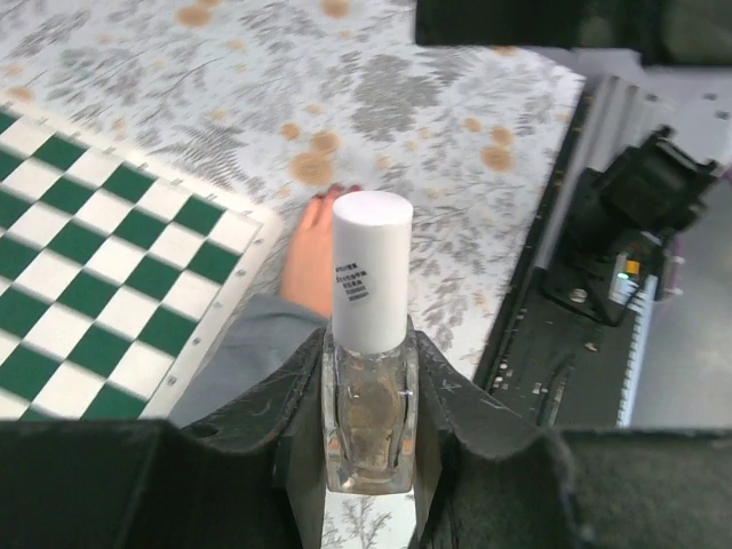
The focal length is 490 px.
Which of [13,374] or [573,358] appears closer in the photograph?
[13,374]

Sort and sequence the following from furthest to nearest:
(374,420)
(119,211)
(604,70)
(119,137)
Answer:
(604,70)
(119,137)
(119,211)
(374,420)

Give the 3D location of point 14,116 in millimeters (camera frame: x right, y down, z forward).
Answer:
(-344, -155, 485)

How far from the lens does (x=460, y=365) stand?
446mm

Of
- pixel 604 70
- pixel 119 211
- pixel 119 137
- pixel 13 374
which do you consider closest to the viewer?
pixel 13 374

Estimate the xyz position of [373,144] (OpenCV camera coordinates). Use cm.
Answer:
(0.9, -14.6, 55.4)

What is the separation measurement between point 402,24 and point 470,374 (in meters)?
0.489

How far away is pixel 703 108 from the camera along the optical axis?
0.394 m

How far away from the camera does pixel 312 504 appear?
95 mm

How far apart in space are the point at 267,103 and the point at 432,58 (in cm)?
23.8

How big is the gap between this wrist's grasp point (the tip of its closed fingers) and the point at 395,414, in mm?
45

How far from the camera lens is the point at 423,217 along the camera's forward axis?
519 mm

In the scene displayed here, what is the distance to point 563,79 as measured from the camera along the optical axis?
2.226 ft

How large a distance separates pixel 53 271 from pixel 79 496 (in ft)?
1.500

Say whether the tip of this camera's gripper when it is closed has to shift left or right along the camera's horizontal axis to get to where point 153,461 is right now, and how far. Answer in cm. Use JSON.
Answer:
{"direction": "left", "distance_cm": 1.8}

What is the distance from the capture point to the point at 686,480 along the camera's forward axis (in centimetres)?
3.1

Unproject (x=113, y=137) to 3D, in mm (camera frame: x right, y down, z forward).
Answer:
(-251, -136, 494)

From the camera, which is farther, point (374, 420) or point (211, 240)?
point (211, 240)

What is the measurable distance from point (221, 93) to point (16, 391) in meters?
0.355

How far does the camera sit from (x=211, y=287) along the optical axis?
0.437 meters

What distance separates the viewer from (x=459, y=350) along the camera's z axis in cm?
45.2

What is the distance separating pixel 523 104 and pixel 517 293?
0.936 feet

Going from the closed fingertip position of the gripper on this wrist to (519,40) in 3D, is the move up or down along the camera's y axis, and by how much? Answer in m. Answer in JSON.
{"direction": "up", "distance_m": 0.086}

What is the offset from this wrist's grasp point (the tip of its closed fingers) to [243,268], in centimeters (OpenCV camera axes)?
(-11.3, -2.6, 30.2)

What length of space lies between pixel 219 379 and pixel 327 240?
0.499 feet

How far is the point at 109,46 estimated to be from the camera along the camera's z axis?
553 mm
